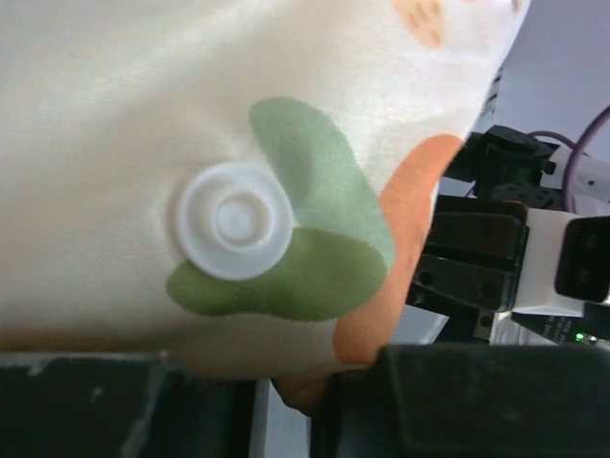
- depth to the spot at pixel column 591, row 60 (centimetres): 65
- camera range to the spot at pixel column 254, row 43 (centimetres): 6
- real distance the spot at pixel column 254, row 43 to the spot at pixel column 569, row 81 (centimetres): 79
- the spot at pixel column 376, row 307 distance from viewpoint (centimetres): 6
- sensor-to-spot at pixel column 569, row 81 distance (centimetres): 68
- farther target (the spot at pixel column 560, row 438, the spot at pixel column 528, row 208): spot at pixel column 528, row 208
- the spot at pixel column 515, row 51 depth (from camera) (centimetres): 71
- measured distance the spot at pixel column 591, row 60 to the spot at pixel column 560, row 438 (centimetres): 81
